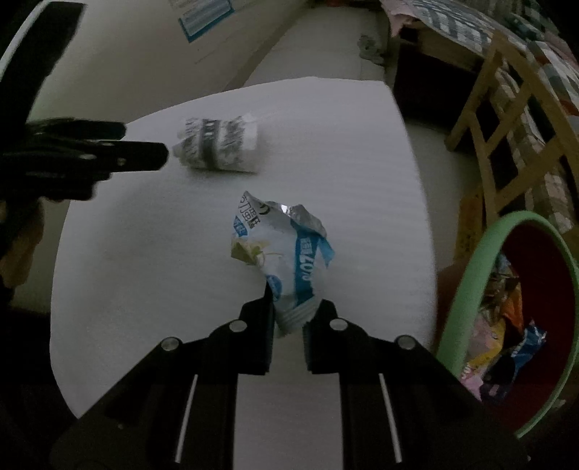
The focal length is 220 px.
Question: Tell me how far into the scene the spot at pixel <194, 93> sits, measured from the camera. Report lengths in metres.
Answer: approx. 0.708 metres

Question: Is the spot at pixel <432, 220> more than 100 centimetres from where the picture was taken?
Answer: no

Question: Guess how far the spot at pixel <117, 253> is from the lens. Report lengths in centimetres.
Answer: approx. 20.0 centimetres

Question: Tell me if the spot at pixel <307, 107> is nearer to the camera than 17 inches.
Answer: yes

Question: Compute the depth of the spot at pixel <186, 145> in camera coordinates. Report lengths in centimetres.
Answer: approx. 17.8 centimetres

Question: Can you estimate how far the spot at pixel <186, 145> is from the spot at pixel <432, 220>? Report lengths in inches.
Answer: approx. 27.0 inches

